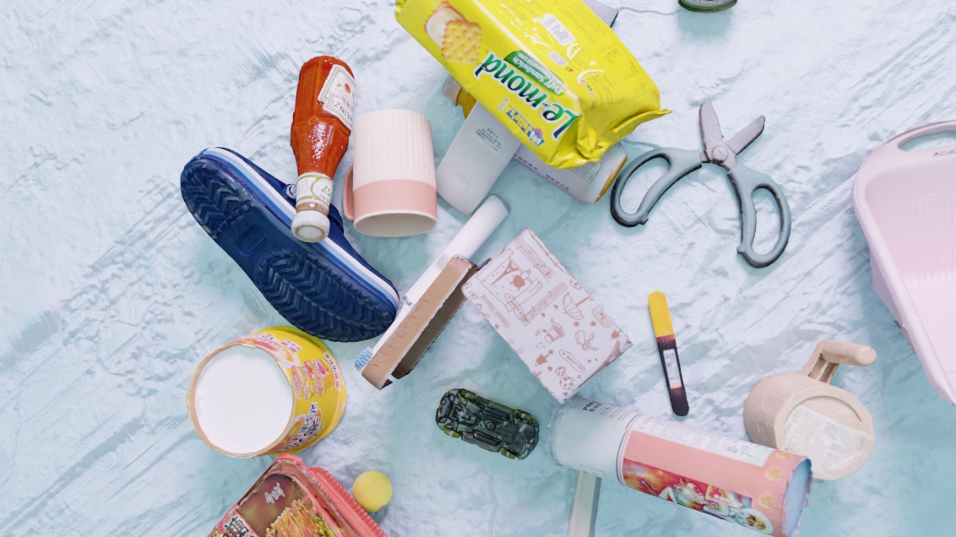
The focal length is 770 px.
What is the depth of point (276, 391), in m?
0.717
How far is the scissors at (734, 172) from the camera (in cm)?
75.0
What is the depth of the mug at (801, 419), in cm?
68.4
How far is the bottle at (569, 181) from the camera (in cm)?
75.5
